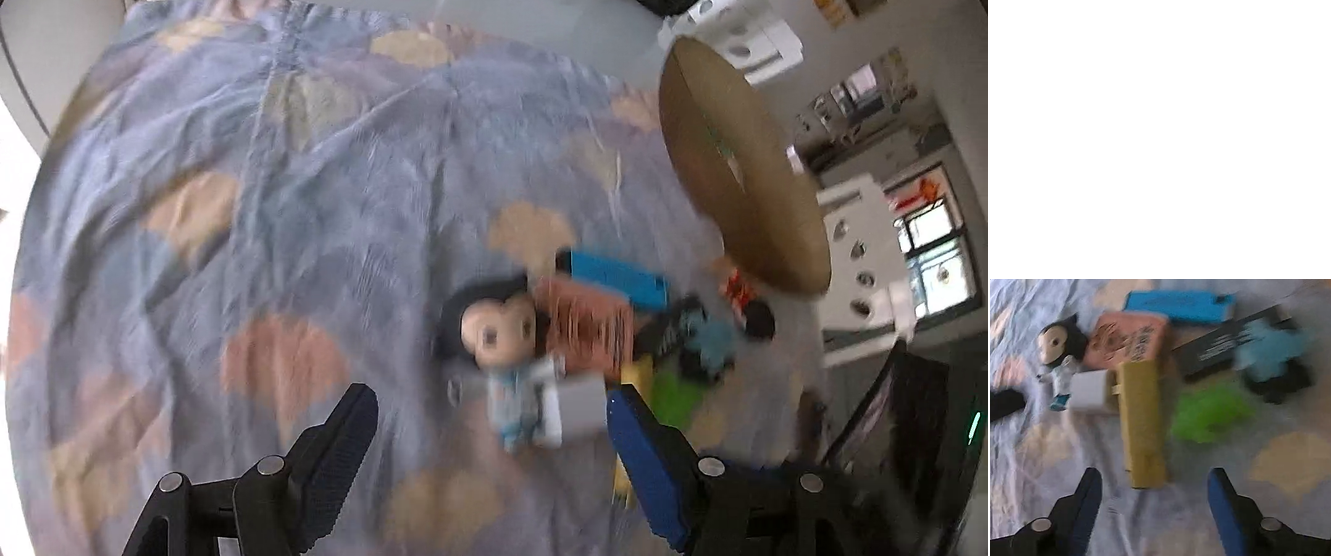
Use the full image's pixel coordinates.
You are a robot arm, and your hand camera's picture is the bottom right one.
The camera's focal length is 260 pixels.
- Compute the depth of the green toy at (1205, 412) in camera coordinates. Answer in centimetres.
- 14.3 cm
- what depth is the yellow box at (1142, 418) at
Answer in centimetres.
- 15.0 cm
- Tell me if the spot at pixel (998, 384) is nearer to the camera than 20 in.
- yes
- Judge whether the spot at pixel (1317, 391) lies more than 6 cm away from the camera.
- yes
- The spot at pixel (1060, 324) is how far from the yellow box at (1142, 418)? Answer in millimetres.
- 96 mm
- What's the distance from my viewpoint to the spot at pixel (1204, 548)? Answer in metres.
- 0.149 m
